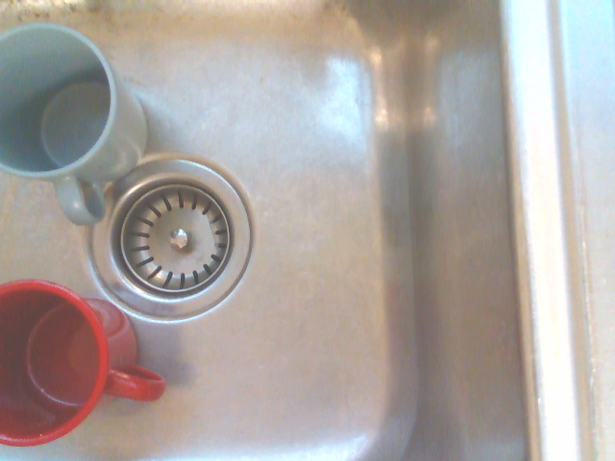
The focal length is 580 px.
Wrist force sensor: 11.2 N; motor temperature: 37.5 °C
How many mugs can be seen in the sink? There are two mugs in the sink.
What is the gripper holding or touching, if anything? Nothing that can be seen
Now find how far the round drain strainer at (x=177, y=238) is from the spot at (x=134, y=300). about 5.2 centimetres
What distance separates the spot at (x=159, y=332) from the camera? about 40.6 centimetres
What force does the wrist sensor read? 11.2 N
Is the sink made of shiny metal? Yes, it is.
